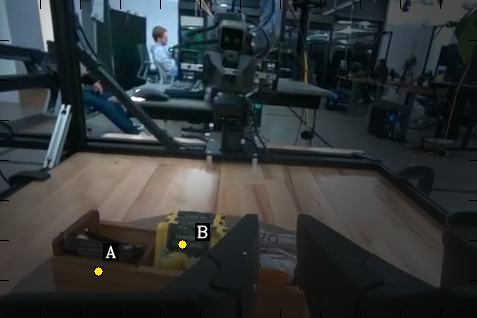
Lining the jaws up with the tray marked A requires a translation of 15.3 centimeters to the left and 13.2 centimeters down.
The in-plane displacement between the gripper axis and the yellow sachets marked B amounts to 7.8 centimeters to the left and 11.7 centimeters down.
